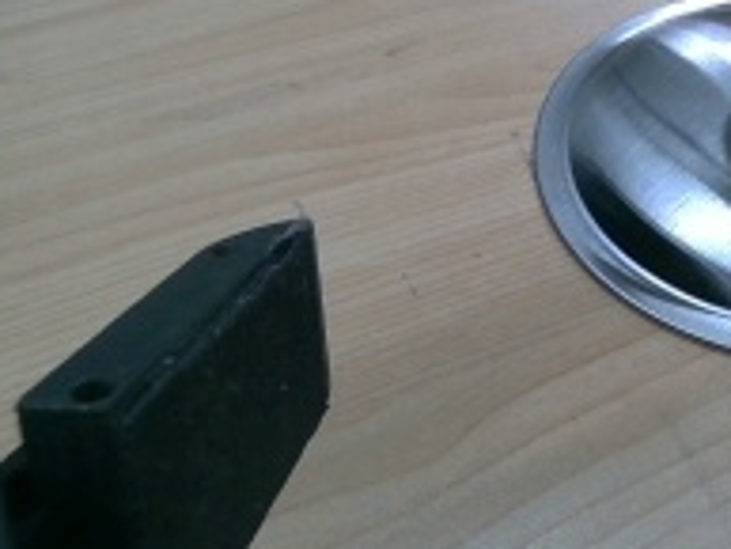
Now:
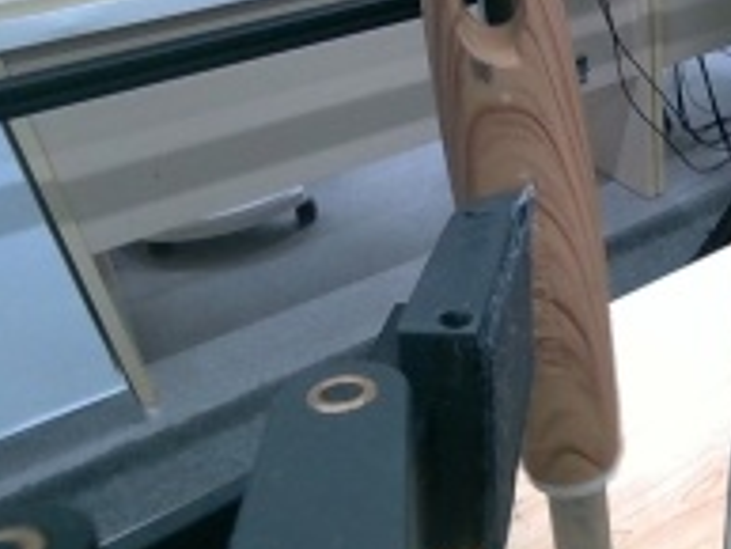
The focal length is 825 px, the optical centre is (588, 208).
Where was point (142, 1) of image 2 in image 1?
out of view
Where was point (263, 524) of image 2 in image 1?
on the gripper
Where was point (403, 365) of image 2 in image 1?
on the gripper
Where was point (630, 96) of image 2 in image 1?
out of view
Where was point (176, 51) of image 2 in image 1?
out of view
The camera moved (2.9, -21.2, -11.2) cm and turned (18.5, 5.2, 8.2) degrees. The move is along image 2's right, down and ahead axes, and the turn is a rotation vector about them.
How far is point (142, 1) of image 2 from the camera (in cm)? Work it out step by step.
In image 1: out of view, so can't triangulate
Estimated depth ≈ 117.7 cm
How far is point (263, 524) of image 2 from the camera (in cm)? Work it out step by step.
In image 1: it moves with the camera, so can't triangulate
Estimated depth ≈ 5.4 cm
